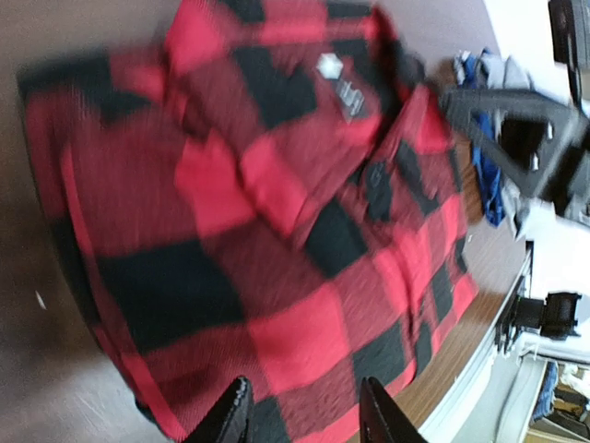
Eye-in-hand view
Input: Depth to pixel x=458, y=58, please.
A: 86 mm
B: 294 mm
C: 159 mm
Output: B
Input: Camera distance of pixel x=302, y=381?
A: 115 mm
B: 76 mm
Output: A
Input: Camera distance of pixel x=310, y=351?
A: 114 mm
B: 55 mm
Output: A
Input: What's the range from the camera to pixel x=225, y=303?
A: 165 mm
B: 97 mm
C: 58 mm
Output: B
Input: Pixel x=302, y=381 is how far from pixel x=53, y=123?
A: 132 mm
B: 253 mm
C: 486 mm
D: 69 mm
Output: A
